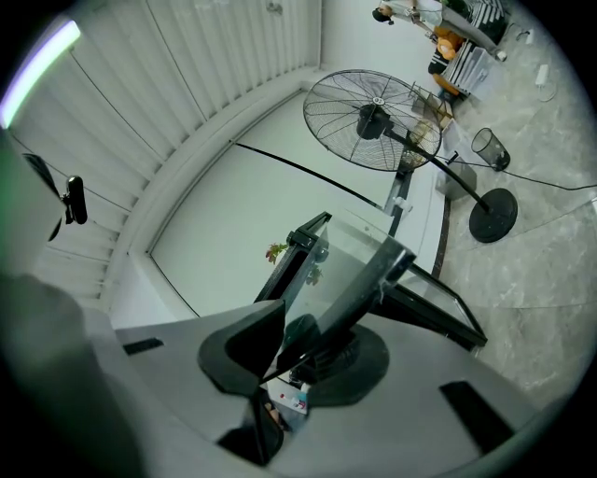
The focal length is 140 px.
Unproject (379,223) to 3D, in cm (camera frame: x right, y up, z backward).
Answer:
(72.3, 10.4, -116.2)

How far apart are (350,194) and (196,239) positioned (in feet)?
5.113

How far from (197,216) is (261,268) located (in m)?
0.918

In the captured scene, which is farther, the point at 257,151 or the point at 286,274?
the point at 257,151

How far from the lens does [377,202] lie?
1.225 metres

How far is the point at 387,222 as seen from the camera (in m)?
1.162

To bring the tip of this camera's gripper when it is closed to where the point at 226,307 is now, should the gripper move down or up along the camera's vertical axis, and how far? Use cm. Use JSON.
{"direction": "down", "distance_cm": 55.8}

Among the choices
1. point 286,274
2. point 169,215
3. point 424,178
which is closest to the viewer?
point 286,274

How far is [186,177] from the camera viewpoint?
1323 mm

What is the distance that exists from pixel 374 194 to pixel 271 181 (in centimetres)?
101.6

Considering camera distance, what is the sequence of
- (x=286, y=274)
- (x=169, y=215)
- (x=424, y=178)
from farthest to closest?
1. (x=169, y=215)
2. (x=424, y=178)
3. (x=286, y=274)

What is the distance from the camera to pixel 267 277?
1080mm

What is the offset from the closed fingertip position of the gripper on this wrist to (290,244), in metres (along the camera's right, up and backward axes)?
(-0.020, 0.024, -0.350)

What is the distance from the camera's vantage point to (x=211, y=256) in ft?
3.799

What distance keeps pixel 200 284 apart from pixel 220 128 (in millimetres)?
1827

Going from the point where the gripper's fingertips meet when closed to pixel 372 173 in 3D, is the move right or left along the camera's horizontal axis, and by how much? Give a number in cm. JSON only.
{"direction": "right", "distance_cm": 78.0}

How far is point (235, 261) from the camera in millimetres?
1130

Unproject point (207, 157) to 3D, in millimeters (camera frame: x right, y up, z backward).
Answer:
(-1120, 956, -1419)

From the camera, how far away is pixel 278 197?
4.176 feet

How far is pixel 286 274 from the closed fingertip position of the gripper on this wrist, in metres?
0.359

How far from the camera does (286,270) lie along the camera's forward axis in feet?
1.483

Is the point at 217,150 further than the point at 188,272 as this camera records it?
Yes

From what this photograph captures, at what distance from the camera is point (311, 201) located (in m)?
1.245

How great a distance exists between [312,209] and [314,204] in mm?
50

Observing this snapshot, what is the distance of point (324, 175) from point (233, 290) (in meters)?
1.351

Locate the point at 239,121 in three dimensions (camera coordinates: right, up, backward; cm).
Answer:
(-79.5, 151.4, -149.5)
